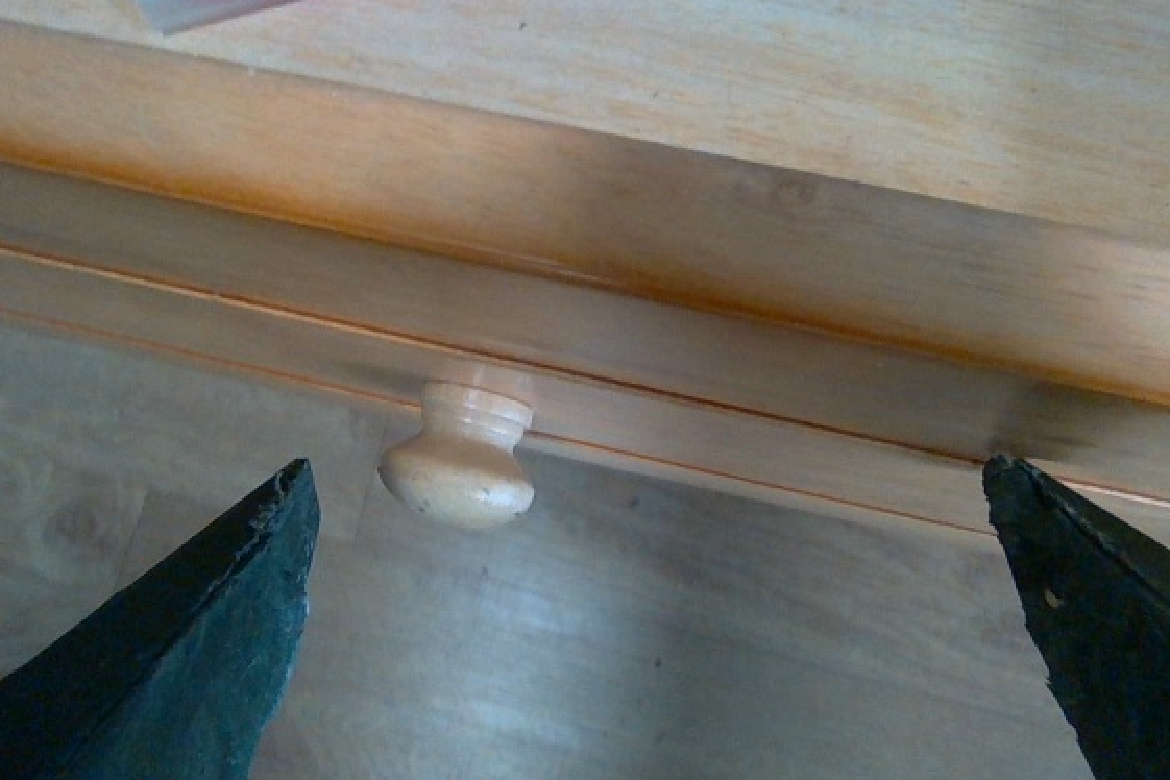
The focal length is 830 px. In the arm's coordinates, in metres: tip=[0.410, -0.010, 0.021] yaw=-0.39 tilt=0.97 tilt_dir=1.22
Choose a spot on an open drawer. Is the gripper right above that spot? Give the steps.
Open drawer: at (783, 232)
Spot straight below the gripper: (622, 640)
Gap right in the picture ≈ 0.012 m
Gap up in the picture ≈ 0.013 m
Picture right, in the arm's axes = (cos(yaw), sin(yaw)) = (cos(-0.39), sin(-0.39)) = (0.925, -0.380)
Picture up, in the arm's axes = (-sin(yaw), cos(yaw)) = (0.380, 0.925)
Move = gap right × picture right + gap up × picture up = 0.012 × (0.925, -0.380) + 0.013 × (0.380, 0.925) = (0.016, 0.007) m
Target = tip + move = (0.410, -0.010) + (0.016, 0.007) = (0.426, -0.003) m
Distance to move = √(0.016² + 0.007²) = 0.017 m
Lined up (within 0.02 m)? 0.017 < 0.02, so yes
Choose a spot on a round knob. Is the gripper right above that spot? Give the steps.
Round knob: at (459, 459)
Spot straight below the gripper: (622, 640)
Gap right in the picture ≈ -0.024 m
Gap up in the picture ≈ 0.005 m
Picture right, in the arm's axes = (cos(yaw), sin(yaw)) = (cos(-0.39), sin(-0.39)) = (0.925, -0.380)
Picture up, in the arm's axes = (-sin(yaw), cos(yaw)) = (0.380, 0.925)
Move = gap right × picture right + gap up × picture up = -0.024 × (0.925, -0.380) + 0.005 × (0.380, 0.925) = (-0.020, 0.014) m
Target = tip + move = (0.410, -0.010) + (-0.020, 0.014) = (0.390, 0.004) m
Distance to move = √((-0.020)² + 0.014²) = 0.024 m
Lined up (within 0.02 m)? 0.024 ≥ 0.02, so no
